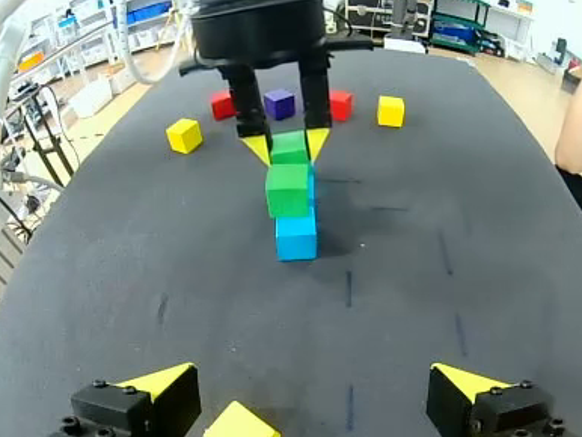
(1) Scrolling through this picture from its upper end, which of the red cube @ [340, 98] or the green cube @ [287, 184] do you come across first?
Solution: the red cube
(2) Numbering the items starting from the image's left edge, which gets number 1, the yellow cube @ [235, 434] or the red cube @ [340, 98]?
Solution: the yellow cube
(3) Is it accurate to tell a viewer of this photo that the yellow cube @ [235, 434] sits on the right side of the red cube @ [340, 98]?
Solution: no
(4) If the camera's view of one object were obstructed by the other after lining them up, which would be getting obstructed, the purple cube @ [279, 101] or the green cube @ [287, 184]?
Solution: the purple cube
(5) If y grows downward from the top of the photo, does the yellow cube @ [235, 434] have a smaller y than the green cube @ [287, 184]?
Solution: no
